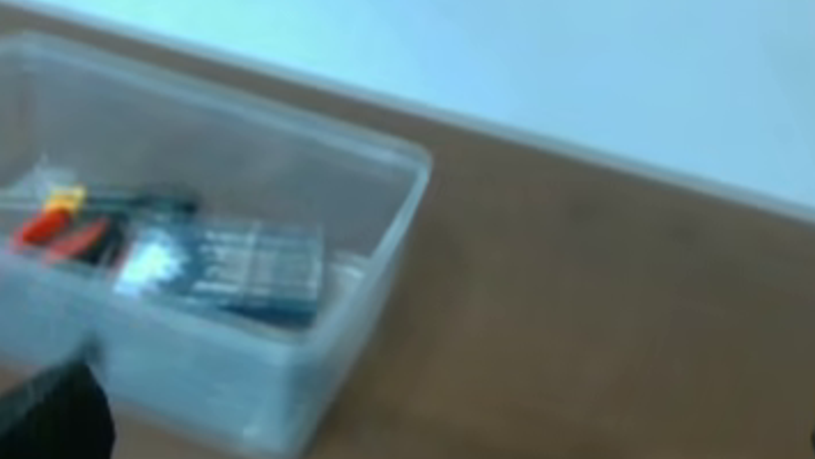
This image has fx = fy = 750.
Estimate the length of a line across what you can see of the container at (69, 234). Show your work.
True size ≈ 20.3 cm
Edges: (20, 365), (134, 62)
Apparent size = √((134 − 20)² + (365 − 62)²) = 324 px
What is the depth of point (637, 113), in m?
0.656
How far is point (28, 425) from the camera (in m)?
0.077
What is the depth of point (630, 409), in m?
0.456
